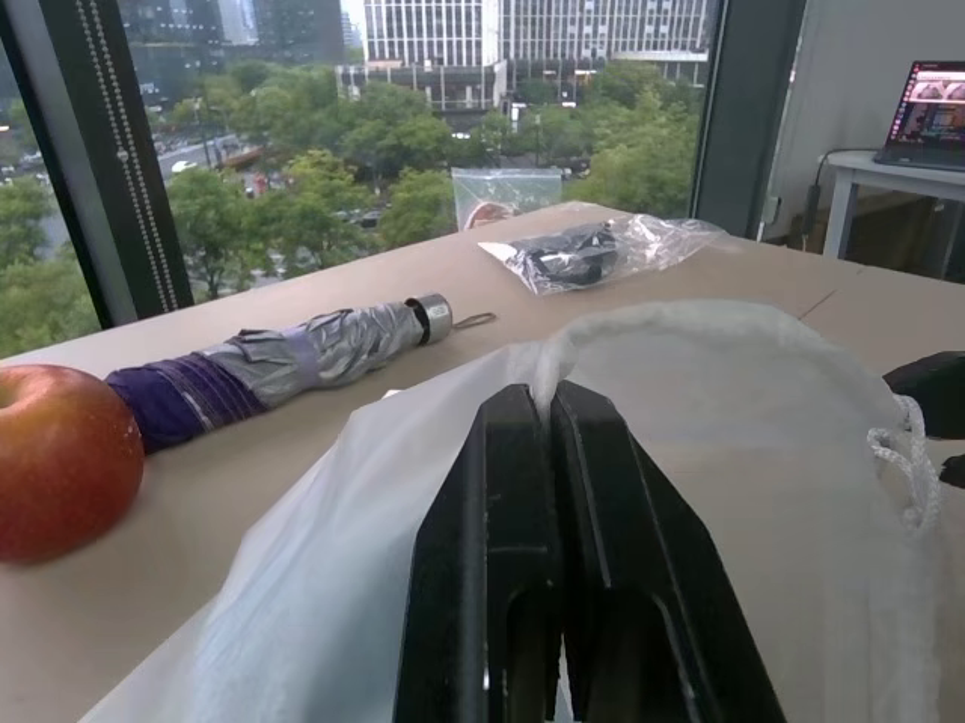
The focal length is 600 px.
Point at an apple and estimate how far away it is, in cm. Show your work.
Pixel: (71, 451)
Edge pixels: (72, 369), (72, 549)
Span in pixels = 549 − 369 = 180 px
True span ≈ 7.8 cm
Depth = focal length × true span ÷ span in pixels = 600 × 7.8 ÷ 180 = 26.0 cm
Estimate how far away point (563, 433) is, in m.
0.077
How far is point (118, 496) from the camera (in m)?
0.263
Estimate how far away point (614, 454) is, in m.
0.071
